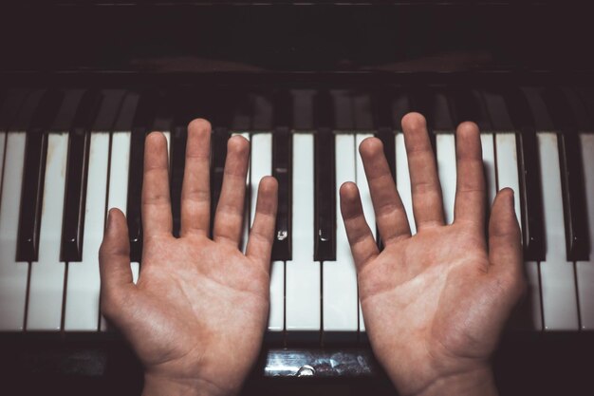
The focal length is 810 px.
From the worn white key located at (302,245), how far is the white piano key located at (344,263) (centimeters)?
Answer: 3.1 centimeters
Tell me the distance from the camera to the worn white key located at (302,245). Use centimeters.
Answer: 54.1 centimeters
